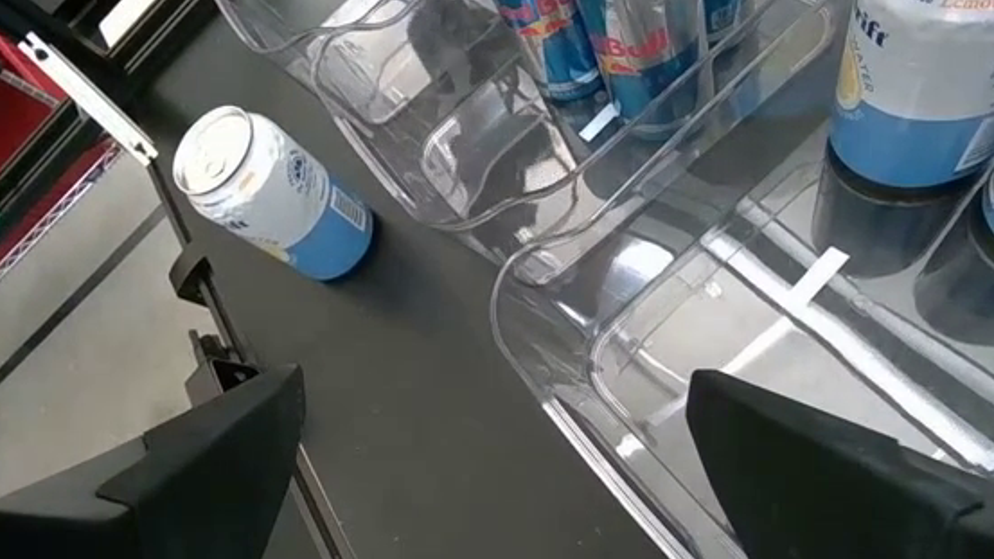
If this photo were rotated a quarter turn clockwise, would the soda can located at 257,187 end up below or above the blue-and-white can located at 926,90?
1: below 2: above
2
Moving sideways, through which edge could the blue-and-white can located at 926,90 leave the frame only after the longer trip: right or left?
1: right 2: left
2
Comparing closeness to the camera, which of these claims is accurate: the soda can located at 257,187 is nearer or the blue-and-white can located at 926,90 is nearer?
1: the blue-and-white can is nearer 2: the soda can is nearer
1
